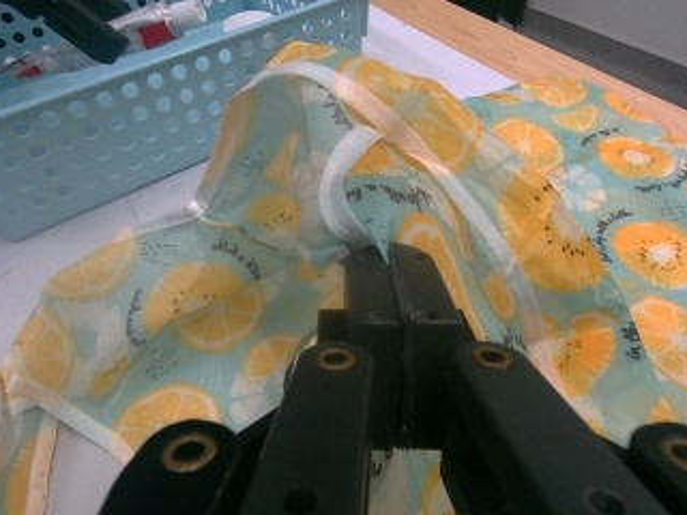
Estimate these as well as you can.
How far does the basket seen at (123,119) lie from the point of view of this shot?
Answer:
27.4 cm
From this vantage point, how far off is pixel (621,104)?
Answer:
34.3 cm
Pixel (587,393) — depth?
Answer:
20.1 cm
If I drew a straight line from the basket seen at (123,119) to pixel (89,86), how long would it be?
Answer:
2.8 cm
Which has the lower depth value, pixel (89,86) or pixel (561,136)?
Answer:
pixel (89,86)
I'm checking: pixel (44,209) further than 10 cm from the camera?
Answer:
yes
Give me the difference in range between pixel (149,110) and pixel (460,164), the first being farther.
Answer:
10.6 cm
